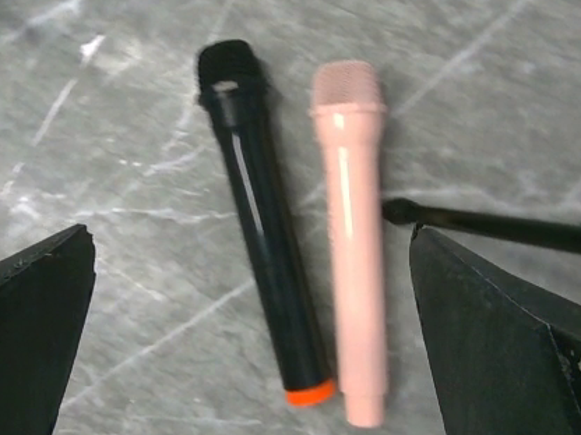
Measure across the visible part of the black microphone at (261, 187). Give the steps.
Actual size ≈ 24.0 cm
Edge pixels: (218, 42), (324, 399)
Apparent size = √((324 - 218)² + (399 - 42)²) = 372 px
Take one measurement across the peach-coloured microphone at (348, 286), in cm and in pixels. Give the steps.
Actual size ≈ 23.1 cm
Edge pixels: (347, 61), (349, 421)
Apparent size = √((349 - 347)² + (421 - 61)²) = 360 px
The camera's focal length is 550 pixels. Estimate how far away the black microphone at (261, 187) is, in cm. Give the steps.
Depth = focal length × actual size / apparent size = 550 × 24.0 / 372 = 35.5 cm
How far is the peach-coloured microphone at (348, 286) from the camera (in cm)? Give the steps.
Depth = focal length × actual size / apparent size = 550 × 23.1 / 360 = 35.3 cm
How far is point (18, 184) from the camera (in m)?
0.418
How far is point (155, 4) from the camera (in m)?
0.411
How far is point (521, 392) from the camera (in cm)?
8.1
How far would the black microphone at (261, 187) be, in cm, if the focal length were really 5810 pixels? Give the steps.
Depth = focal length × actual size / apparent size = 5810 × 24.0 / 372 = 374.8 cm
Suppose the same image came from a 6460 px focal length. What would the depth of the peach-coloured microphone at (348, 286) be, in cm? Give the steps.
Depth = focal length × actual size / apparent size = 6460 × 23.1 / 360 = 414.5 cm
